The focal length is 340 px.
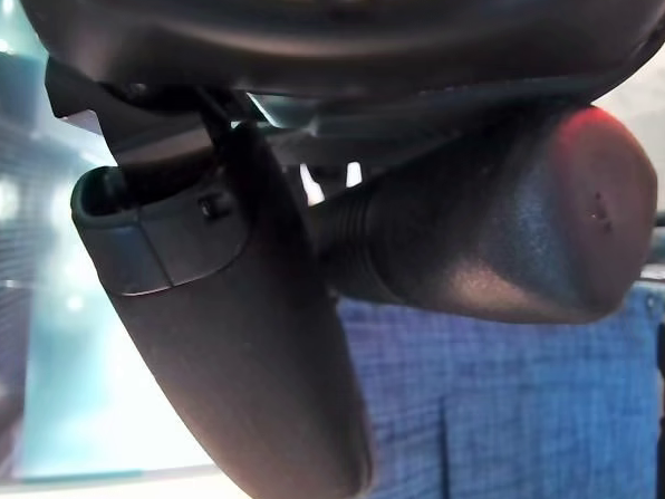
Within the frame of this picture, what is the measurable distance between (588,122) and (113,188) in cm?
8.0

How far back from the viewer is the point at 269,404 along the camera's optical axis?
0.07 meters

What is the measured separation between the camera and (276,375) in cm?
7.0

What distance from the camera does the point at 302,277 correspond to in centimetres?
7.0

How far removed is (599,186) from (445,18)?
36 mm

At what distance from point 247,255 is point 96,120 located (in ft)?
0.11

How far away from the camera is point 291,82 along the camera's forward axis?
0.162 ft

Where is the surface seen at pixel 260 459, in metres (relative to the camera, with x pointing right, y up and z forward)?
(-0.017, -0.050, 0.078)

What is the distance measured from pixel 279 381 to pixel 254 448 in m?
0.02

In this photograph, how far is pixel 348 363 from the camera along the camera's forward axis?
0.274ft

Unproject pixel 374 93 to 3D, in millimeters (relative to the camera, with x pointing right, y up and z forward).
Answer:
(6, 24, 53)

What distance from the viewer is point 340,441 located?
8.1 cm

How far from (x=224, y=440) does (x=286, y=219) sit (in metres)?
0.05

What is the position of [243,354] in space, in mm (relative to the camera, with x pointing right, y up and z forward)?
(-18, -21, 67)

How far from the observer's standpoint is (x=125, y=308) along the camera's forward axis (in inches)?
2.47

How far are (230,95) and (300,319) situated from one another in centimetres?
4.4

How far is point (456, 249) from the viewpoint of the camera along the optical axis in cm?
5.6

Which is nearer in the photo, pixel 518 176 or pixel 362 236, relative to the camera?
pixel 518 176

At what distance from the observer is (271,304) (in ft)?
0.21
